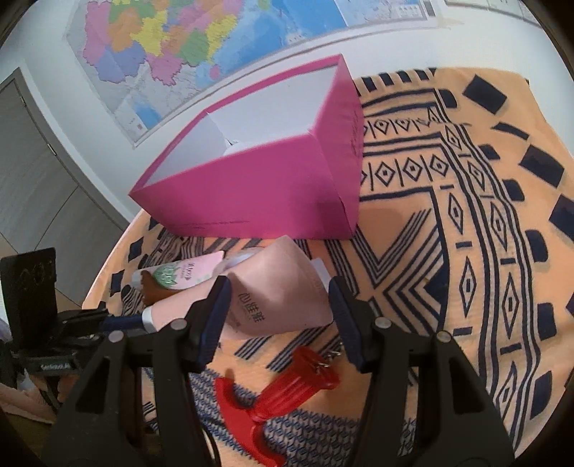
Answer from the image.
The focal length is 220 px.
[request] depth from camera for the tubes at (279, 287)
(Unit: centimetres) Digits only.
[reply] 11.3
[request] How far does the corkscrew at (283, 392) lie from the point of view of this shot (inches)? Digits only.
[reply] 4.1
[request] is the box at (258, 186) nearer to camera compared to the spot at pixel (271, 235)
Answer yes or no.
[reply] yes
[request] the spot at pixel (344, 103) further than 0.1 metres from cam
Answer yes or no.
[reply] yes
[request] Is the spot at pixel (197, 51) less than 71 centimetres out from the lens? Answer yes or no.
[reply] yes
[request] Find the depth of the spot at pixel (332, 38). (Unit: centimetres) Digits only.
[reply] 24.8
